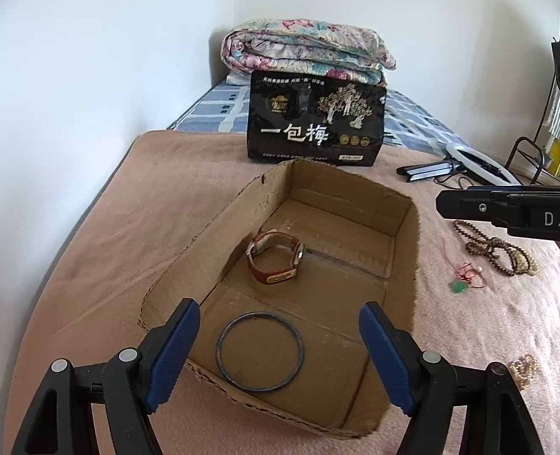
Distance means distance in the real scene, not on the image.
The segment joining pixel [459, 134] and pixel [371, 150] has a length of 170.5 cm.
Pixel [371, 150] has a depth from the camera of 42.6 cm.
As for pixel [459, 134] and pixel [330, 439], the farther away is pixel [459, 134].
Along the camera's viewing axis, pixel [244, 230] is 26.3 cm out.
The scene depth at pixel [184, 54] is 59.7 cm.
